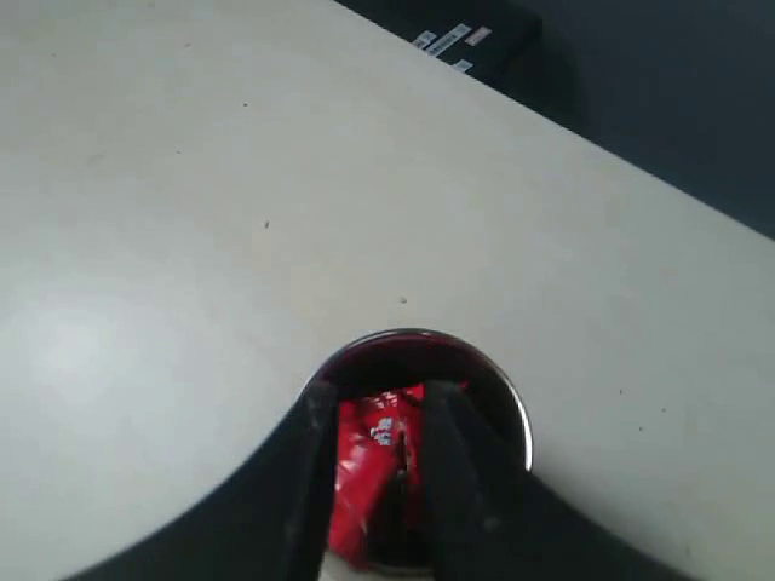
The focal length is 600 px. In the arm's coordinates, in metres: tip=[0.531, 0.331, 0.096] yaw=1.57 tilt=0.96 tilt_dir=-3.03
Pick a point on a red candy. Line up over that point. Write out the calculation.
Red candy: at (365, 473)
Spot straight below the gripper: (400, 469)
Error right in the picture ≈ -0.008 m
Error up in the picture ≈ -0.001 m
Picture right, in the arm's axes = (cos(yaw), sin(yaw)) = (cos(1.57), sin(1.57)) = (0.001, 1.000)
Picture up, in the arm's axes = (-sin(yaw), cos(yaw)) = (-1.000, 0.001)
Move = error right * picture right + error up * picture up = -0.008 * (0.001, 1.000) + (-0.001) * (-1.000, 0.001) = (0.001, -0.008) m
Target = tip + move = (0.531, 0.331) + (0.001, -0.008) = (0.532, 0.323) m
Length of the move = sqrt(0.001^2 + (-0.008)^2) = 0.008 m
Lined up to begin with (within 0.02 m)? 0.008 < 0.02, so yes
